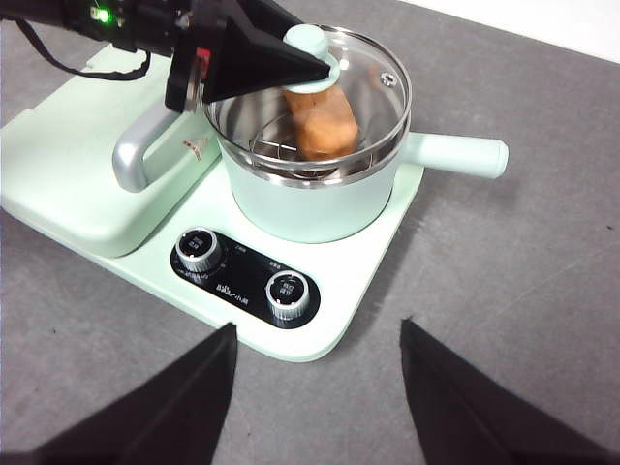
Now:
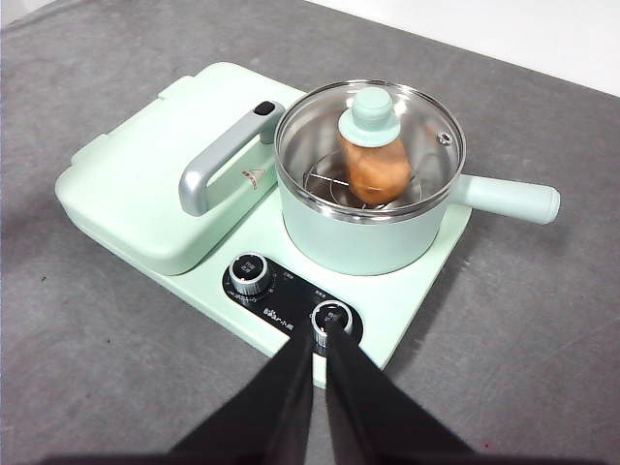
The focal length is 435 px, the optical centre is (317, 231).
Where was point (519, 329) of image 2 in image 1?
[475, 285]
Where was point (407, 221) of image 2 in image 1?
[358, 183]
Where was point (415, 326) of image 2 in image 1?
[373, 290]
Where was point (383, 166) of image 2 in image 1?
[329, 128]
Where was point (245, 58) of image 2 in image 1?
hidden
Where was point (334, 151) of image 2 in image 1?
[280, 116]
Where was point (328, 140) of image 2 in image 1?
[272, 105]
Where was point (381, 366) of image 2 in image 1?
[340, 333]
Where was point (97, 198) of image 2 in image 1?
[24, 179]
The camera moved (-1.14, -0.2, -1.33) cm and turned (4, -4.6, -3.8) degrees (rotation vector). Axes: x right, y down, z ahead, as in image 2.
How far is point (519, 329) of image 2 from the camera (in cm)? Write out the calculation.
Match in image 1: (475, 285)
Lens distortion: small
Without the rotation = (475, 285) rotated by (-4, 4.6, 3.8) degrees = (513, 331)
Parallax in x = 513 - 519 = -6 px, too small to triangulate
Depth by eye ≈ 41.7 cm
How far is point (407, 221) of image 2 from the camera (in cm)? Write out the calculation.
Match in image 1: (358, 183)
Lens distortion: small
Without the rotation = (358, 183) rotated by (-4, 4.6, 3.8) degrees = (395, 217)
Parallax in x = 395 - 407 = -12 px
Pixels from centre = 395 - 317 = 78 px
Depth = (focal length × move right - pixels from centre × move ahead) / parallax = (435 × (-1.14) - 78 × (-1.33)) / (-12) = (-495.9 - (-103.74)) / (-12) = -392.16 / (-12) = 32.7 cm
